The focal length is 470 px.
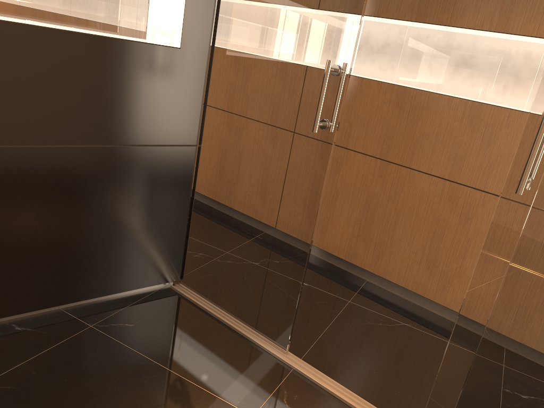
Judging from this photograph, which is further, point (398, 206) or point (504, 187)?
point (398, 206)

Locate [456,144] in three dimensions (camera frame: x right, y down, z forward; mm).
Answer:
(1172, -376, 2991)

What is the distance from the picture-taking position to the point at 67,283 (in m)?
2.49

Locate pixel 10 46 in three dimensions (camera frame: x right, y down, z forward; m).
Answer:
(-1.08, -0.65, 1.94)

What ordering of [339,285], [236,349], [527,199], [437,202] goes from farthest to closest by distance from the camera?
[339,285] > [437,202] > [236,349] > [527,199]

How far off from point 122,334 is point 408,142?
2152 mm

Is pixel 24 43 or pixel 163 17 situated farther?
pixel 163 17

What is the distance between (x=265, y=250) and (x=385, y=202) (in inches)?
48.1

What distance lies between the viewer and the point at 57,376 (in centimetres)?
210

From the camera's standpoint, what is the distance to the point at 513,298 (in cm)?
174

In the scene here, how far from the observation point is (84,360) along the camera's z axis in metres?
2.23

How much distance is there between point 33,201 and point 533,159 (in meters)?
2.11

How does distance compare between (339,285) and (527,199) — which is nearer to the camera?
(527,199)

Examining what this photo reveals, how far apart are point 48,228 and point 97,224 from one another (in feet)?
0.81

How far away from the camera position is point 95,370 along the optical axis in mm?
2181

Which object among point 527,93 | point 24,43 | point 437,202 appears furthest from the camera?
point 437,202

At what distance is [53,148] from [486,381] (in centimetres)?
212

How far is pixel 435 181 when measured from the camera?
3110 mm

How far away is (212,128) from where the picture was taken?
2612 mm

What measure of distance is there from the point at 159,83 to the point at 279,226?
37.9 inches

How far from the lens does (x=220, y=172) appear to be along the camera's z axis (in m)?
2.62

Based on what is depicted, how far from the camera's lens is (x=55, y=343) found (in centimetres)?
231

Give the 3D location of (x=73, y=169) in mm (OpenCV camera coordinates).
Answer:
(-967, -167, 2295)
